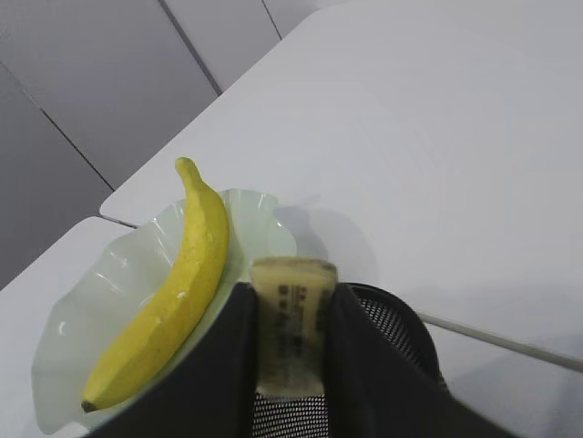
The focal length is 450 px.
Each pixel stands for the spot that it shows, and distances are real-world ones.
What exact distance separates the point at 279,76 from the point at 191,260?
44.4 cm

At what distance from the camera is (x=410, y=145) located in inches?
16.70

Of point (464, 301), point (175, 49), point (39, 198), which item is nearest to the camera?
point (464, 301)

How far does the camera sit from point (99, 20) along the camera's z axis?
3.659 feet

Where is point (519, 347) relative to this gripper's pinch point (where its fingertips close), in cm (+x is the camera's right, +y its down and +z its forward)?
(12.2, 5.3, 12.0)

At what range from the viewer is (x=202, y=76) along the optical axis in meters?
1.321

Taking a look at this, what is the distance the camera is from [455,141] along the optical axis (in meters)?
0.396

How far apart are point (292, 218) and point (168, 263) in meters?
0.123

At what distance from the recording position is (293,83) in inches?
26.75

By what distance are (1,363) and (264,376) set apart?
472 millimetres

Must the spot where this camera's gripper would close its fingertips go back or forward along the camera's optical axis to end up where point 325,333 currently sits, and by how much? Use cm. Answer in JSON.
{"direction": "back", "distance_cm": 1.9}

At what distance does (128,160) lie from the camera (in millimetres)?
1247

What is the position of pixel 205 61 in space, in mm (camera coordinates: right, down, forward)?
(-251, -399, 1288)

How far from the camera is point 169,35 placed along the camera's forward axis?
4.046ft

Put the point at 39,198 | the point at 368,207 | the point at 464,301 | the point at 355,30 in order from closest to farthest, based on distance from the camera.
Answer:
the point at 464,301 < the point at 368,207 < the point at 355,30 < the point at 39,198

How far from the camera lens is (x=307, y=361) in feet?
0.353

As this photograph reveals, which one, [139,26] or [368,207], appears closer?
[368,207]

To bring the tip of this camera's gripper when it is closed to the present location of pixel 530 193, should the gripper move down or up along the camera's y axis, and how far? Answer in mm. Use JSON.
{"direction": "up", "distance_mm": 30}

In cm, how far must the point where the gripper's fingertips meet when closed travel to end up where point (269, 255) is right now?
22.9

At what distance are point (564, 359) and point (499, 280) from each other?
59 mm

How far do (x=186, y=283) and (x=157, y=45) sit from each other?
3.357 feet

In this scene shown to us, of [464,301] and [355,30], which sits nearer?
[464,301]

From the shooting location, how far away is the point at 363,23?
725mm

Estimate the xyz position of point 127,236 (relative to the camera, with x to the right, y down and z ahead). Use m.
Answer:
(-0.154, 0.034, 0.420)

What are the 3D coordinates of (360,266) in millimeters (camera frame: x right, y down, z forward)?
(51, 50, 339)

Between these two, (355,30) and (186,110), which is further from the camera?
(186,110)

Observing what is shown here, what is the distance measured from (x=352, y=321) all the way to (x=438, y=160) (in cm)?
32.1
